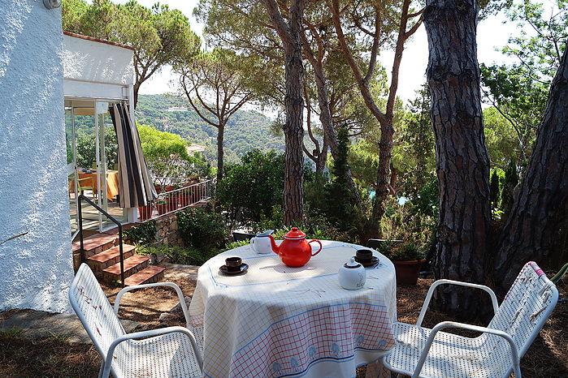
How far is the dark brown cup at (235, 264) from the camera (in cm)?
254.1
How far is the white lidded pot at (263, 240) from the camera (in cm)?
296.1
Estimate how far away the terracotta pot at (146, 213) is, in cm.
843.0
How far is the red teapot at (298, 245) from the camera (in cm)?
262.7
